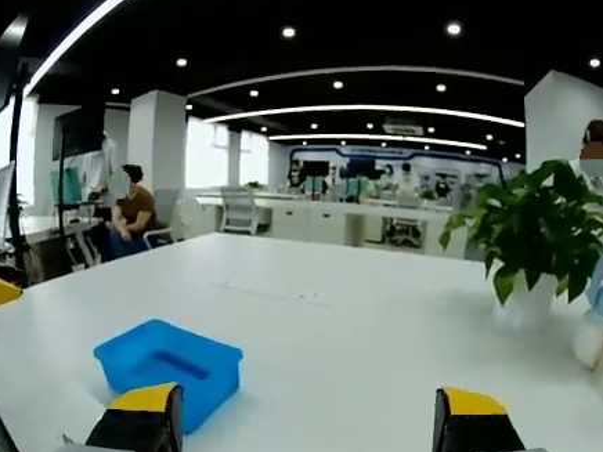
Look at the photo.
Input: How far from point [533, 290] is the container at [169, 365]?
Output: Around 0.64 metres.
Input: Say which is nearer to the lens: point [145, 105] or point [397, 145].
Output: Point [145, 105].
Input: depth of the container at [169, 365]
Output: 0.34 metres or so.
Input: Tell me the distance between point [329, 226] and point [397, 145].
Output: My estimate is 2.90 metres.
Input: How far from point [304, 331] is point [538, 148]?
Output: They're about 3.42 metres apart.
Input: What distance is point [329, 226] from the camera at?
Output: Roughly 2.83 metres.
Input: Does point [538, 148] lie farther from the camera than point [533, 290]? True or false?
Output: true
